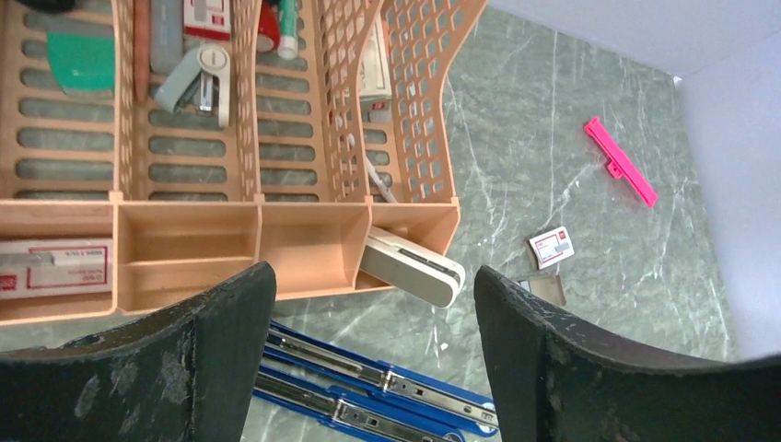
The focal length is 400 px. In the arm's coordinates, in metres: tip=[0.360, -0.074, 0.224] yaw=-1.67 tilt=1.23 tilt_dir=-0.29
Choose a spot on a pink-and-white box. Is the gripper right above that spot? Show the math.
Pink-and-white box: pixel (50, 267)
Going straight down, the gripper lands at: (265, 309)
Offset right in the image ~ -0.144 m
Offset up in the image ~ 0.019 m
Image right, in the arm's axes = (cos(yaw), sin(yaw)) = (cos(-1.67), sin(-1.67)) = (-0.099, -0.995)
Image up, in the arm's axes = (-sin(yaw), cos(yaw)) = (0.995, -0.099)
Move = offset right * image right + offset up * image up = -0.144 * (-0.099, -0.995) + 0.019 * (0.995, -0.099) = (0.033, 0.141) m
New position = tip + move = (0.360, -0.074) + (0.033, 0.141) = (0.393, 0.067) m
Length of the move = sqrt(0.033**2 + 0.141**2) = 0.145 m
Lined up (within 0.02 m)? 0.145 >= 0.02, so no
